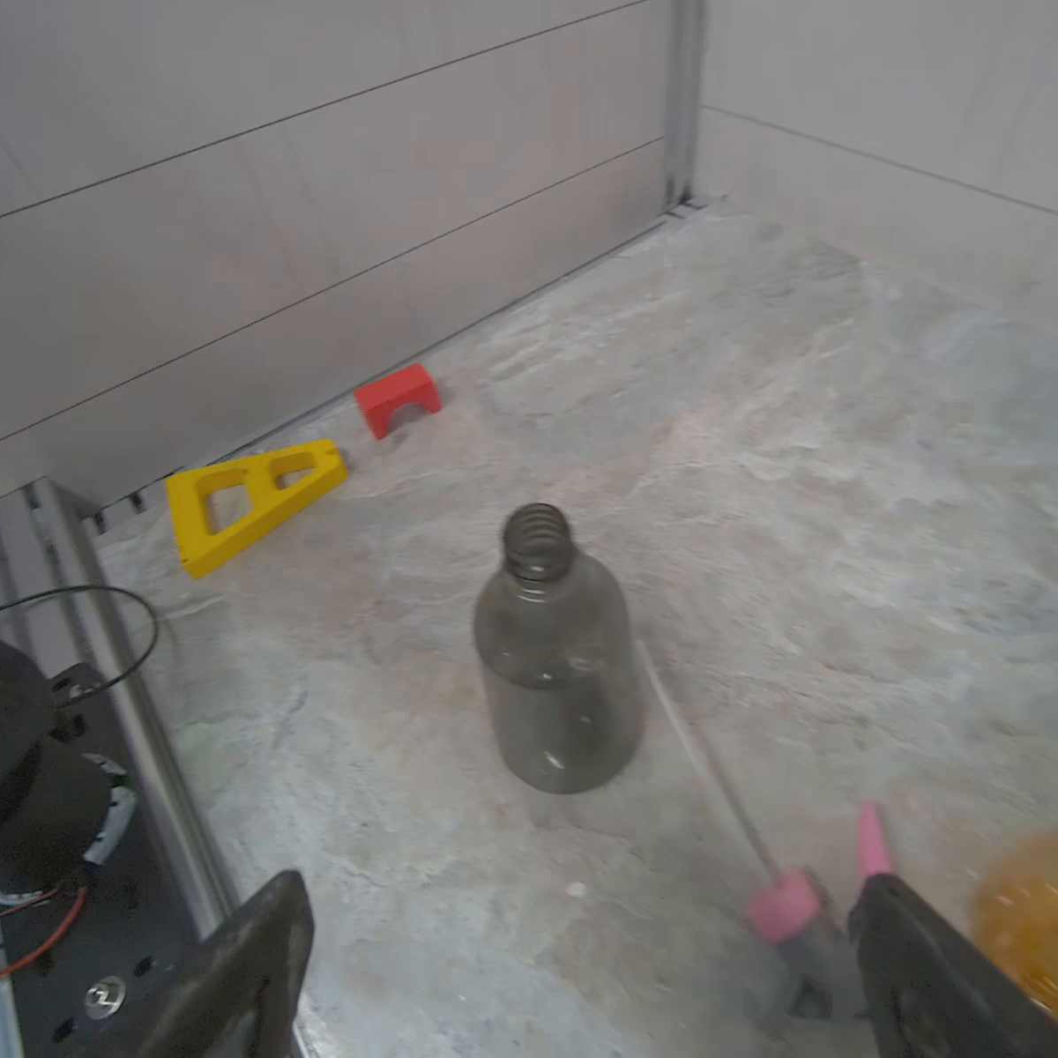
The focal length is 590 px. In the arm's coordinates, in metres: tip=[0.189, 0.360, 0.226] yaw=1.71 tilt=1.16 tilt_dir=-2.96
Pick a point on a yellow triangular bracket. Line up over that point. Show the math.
Yellow triangular bracket: at (204, 548)
Where the gripper would land: (622, 1025)
Offset right in the image ≈ -0.285 m
Offset up in the image ≈ 0.250 m
Image right, in the arm's axes = (cos(yaw), sin(yaw)) = (cos(1.71), sin(1.71)) = (-0.139, 0.990)
Image up, in the arm's axes = (-sin(yaw), cos(yaw)) = (-0.990, -0.139)
Move = offset right × image right + offset up × image up = -0.285 × (-0.139, 0.990) + 0.250 × (-0.990, -0.139) = (-0.208, -0.317) m
New position = tip + move = (0.189, 0.360) + (-0.208, -0.317) = (-0.019, 0.043) m
Length of the move = √((-0.208)² + (-0.317)²) = 0.379 m
Lined up before the move (within 0.02 m)? 0.379 ≥ 0.02, so no
